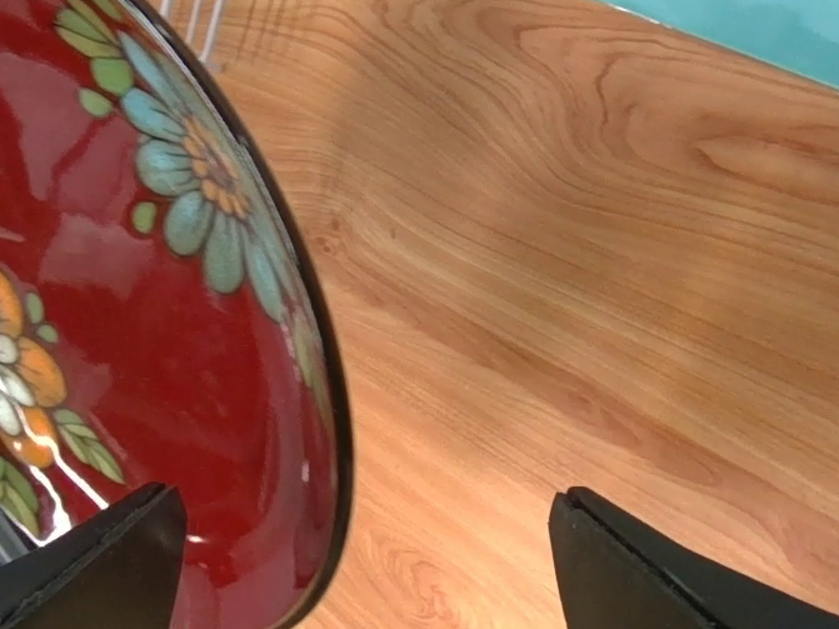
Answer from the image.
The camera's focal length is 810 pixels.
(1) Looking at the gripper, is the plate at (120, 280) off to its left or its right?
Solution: For alignment with the plate at (120, 280), the direction of travel is left.
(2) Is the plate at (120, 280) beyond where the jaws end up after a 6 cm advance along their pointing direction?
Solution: no
